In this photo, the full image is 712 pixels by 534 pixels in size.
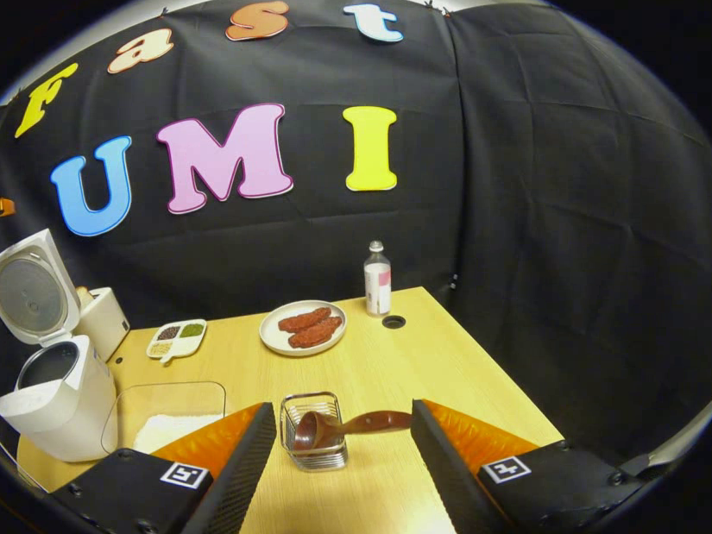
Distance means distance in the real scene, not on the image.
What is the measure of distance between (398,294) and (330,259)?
0.233 m

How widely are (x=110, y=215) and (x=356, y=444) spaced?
87.9 cm

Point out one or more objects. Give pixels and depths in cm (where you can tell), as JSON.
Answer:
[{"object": "small wire-mesh chopstick holder", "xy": [320, 461]}, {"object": "tabletop", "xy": [390, 373], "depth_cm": 45.1}, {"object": "white rice cooker", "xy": [58, 395]}, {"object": "dark brown wooden spoon", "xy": [347, 425]}, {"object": "pink label", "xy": [377, 280], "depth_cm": 59.9}]

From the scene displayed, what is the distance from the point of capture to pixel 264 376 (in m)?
0.461

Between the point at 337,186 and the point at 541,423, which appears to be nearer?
the point at 541,423

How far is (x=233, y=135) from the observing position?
2.008 feet

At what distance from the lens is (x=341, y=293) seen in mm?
870

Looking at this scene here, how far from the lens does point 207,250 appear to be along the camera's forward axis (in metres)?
0.697

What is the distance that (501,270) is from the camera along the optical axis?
31.82 inches

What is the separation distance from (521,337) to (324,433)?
0.769m

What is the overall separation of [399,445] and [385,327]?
1.043 ft

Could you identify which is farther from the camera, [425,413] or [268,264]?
[268,264]

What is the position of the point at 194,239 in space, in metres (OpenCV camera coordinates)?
(-0.445, -0.094, 0.675)

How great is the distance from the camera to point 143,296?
66.7 cm

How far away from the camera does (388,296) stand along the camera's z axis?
0.628m

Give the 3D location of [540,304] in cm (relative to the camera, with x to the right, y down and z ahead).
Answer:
(55.5, 11.4, 69.1)

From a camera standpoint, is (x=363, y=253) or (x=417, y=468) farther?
(x=363, y=253)

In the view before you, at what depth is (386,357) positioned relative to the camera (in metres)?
0.496
